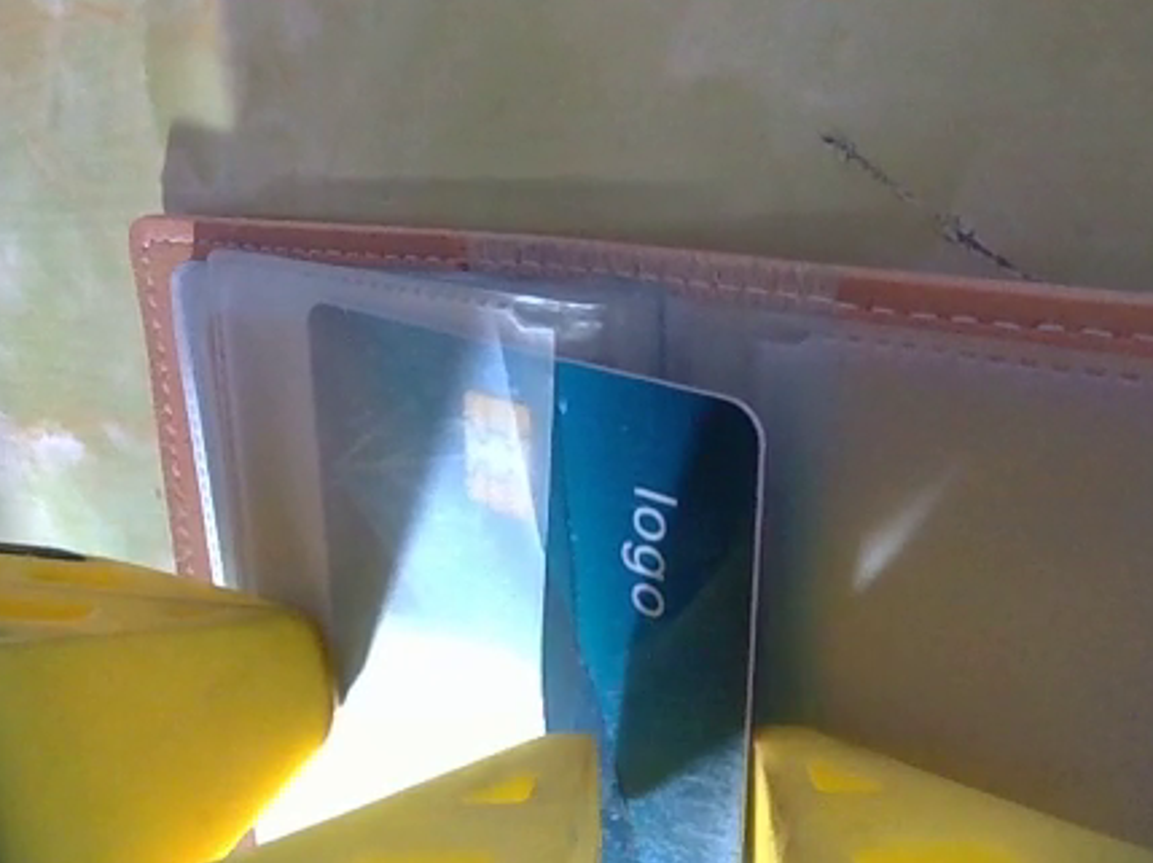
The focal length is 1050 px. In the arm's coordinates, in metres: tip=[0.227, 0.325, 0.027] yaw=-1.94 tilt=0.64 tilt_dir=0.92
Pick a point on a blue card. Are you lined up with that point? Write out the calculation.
Blue card: pixel (654, 530)
Spot straight below the gripper: (691, 762)
Gap right in the picture ≈ -0.002 m
Gap up in the picture ≈ 0.023 m
Picture right, in the arm's axes = (cos(yaw), sin(yaw)) = (cos(-1.94), sin(-1.94)) = (-0.361, -0.933)
Picture up, in the arm's axes = (-sin(yaw), cos(yaw)) = (0.933, -0.361)
Move = gap right * picture right + gap up * picture up = -0.002 * (-0.361, -0.933) + 0.023 * (0.933, -0.361) = (0.022, -0.006) m
Goal = tip + move = (0.227, 0.325) + (0.022, -0.006) = (0.249, 0.319) m
Distance to move = sqrt(0.022^2 + (-0.006)^2) = 0.023 m
Lined up (within 0.02 m)? 0.023 >= 0.02, so no
